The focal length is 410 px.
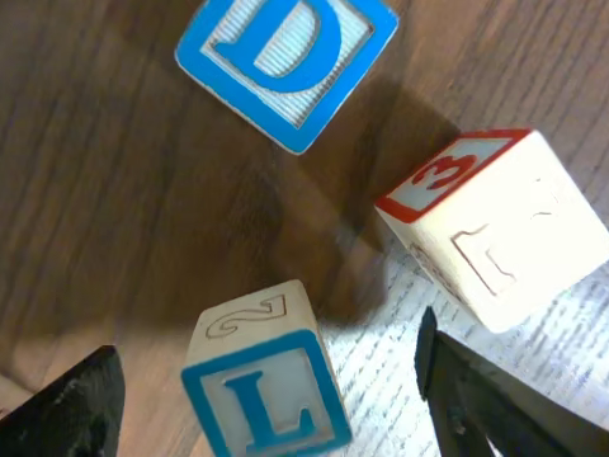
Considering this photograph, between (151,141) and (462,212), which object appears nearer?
(462,212)

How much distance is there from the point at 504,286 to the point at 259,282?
0.195 ft

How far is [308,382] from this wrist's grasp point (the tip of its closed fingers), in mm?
13

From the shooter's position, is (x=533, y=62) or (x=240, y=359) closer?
(x=240, y=359)

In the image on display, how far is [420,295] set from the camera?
119mm

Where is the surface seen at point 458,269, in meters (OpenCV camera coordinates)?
(0.031, 0.008, 0.086)

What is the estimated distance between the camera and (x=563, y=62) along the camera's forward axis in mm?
110

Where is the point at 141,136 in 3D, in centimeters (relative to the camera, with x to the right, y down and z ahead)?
(-4.3, -2.4, 10.4)

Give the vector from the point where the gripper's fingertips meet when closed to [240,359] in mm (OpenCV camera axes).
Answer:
(-3, -7, -9)

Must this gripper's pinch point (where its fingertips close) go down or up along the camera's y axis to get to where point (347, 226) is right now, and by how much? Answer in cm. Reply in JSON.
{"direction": "up", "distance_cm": 3.5}

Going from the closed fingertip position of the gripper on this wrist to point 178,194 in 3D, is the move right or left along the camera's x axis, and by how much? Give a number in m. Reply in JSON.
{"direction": "left", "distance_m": 0.024}

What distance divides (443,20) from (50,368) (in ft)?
0.472

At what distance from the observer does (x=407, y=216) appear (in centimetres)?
8.8

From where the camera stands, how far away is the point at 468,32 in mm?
107

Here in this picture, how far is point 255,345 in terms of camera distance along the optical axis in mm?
85

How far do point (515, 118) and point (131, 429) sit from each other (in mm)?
139

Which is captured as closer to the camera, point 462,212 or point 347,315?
point 462,212

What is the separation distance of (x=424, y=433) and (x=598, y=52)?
11.4 centimetres

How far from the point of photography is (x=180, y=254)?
0.364 ft

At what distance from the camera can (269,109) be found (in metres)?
0.076

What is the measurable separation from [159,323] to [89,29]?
0.263ft

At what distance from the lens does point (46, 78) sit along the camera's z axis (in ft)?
0.327

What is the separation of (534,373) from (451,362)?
0.059m

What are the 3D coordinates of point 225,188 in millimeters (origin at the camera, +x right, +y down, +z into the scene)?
(-21, -11, 109)

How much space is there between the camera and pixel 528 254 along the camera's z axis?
0.086 m
